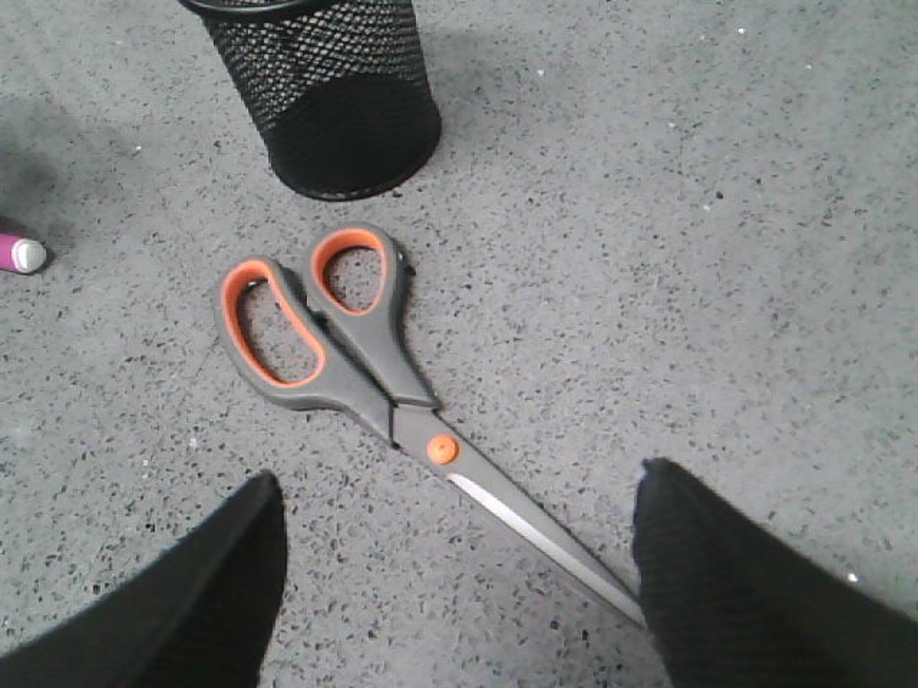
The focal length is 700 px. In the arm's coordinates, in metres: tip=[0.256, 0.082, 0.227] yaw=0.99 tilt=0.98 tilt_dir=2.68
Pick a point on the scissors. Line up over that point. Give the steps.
Scissors: at (365, 376)
Going straight down, the gripper lands at: (536, 650)
Offset right in the image ≈ -0.052 m
Offset up in the image ≈ 0.092 m
Image right, in the arm's axes = (cos(yaw), sin(yaw)) = (cos(0.99), sin(0.99)) = (0.549, 0.836)
Image up, in the arm's axes = (-sin(yaw), cos(yaw)) = (-0.836, 0.549)
Move = offset right * image right + offset up * image up = -0.052 * (0.549, 0.836) + 0.092 * (-0.836, 0.549) = (-0.105, 0.007) m
Target = tip + move = (0.256, 0.082) + (-0.105, 0.007) = (0.151, 0.089) m
Length of the move = sqrt((-0.105)^2 + 0.007^2) = 0.105 m
Lined up before the move (within 0.02 m)? 0.105 >= 0.02, so no
